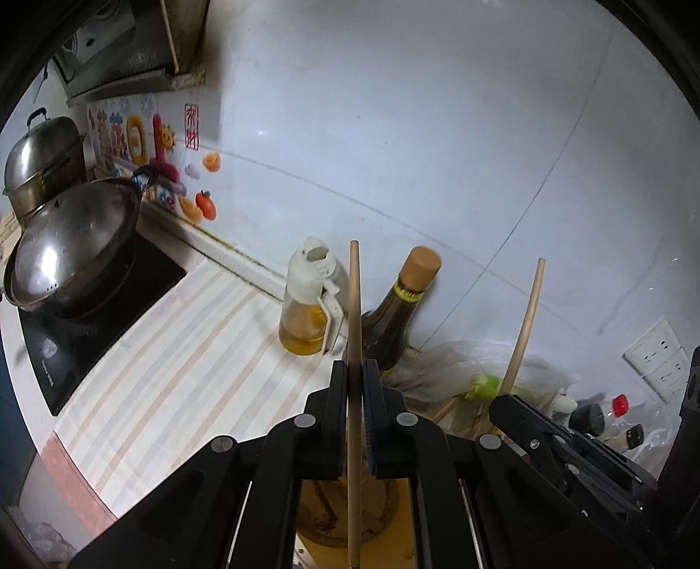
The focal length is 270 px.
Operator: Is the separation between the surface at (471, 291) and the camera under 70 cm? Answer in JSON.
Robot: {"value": true}
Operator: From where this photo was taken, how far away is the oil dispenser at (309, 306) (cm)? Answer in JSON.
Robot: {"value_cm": 32}
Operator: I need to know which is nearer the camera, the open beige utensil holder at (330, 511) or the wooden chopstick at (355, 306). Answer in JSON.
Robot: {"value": "wooden chopstick"}
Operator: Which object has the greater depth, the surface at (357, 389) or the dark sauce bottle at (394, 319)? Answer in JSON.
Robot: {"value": "dark sauce bottle at (394, 319)"}
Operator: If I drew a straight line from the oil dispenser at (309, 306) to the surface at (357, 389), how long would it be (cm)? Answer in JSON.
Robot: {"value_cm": 22}
